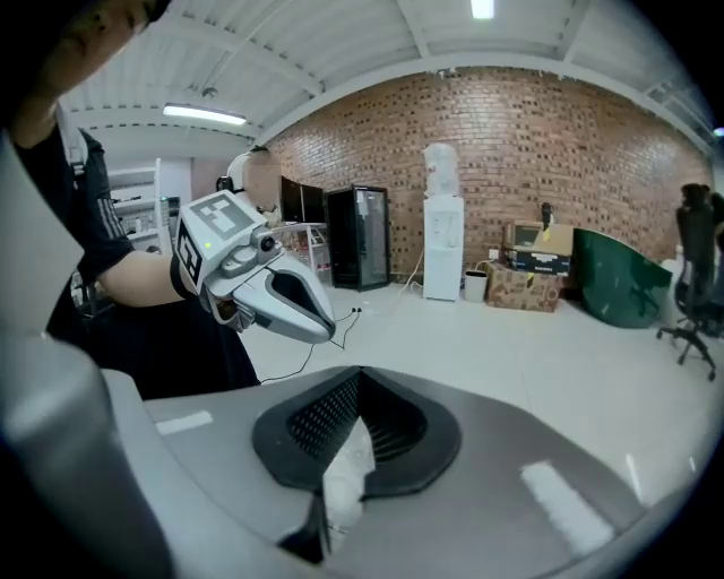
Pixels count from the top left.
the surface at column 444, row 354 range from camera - 771 millimetres.
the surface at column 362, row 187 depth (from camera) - 1528 millimetres.
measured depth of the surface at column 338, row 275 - 1921 millimetres.
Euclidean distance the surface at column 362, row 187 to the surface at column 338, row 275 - 970 millimetres.
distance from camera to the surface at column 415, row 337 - 942 millimetres.
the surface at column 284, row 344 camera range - 943 millimetres.
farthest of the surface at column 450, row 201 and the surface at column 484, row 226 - The surface at column 484, row 226.
